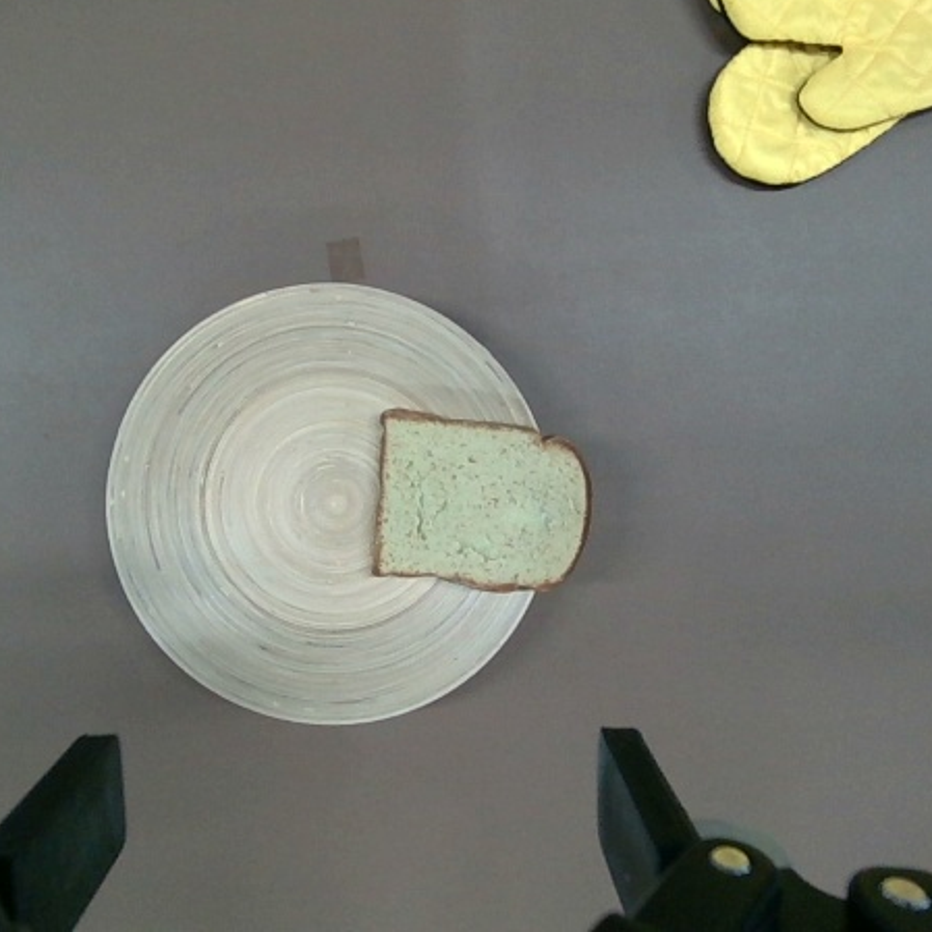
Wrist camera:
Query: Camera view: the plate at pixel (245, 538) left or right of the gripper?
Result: left
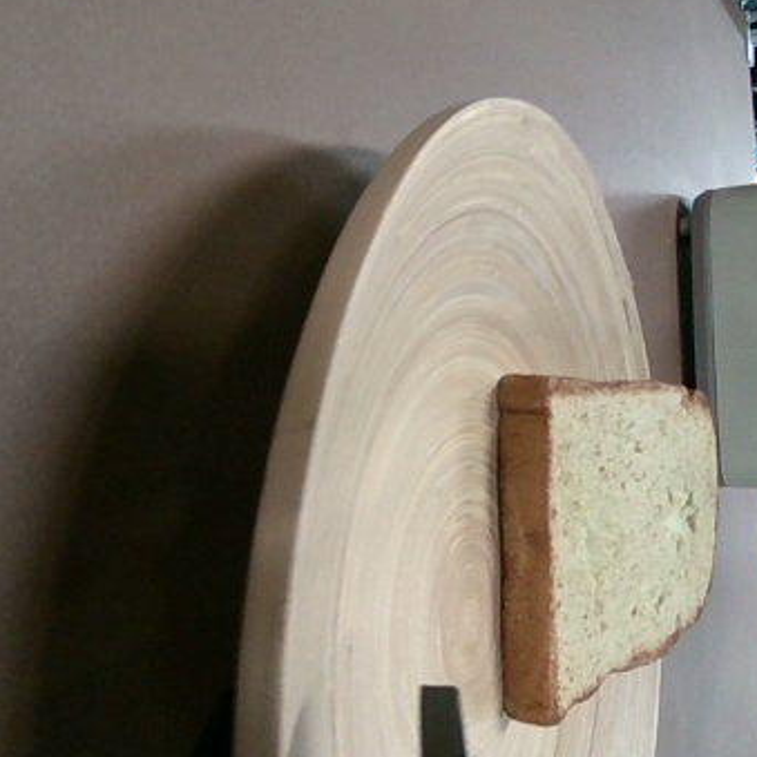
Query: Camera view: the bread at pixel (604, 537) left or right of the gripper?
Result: right
